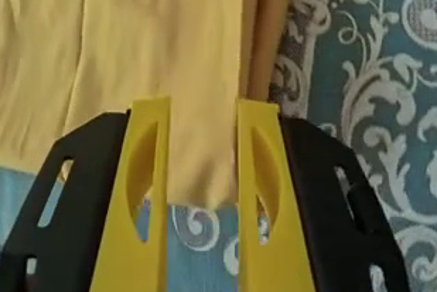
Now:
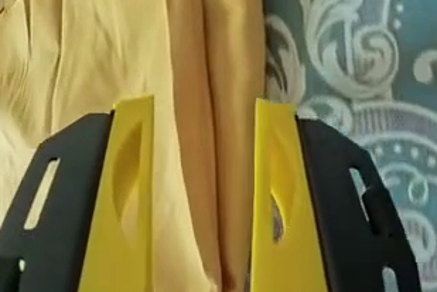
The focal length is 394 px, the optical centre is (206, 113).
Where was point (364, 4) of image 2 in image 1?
out of view
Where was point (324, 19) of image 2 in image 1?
out of view
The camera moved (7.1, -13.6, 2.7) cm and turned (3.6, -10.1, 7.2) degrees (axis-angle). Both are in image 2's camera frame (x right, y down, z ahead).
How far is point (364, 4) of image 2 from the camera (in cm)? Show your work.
Same point in image 1: out of view, so can't triangulate
Estimated depth ~ 20.1 cm
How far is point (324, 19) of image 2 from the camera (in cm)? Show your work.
Same point in image 1: out of view, so can't triangulate
Estimated depth ~ 21.7 cm
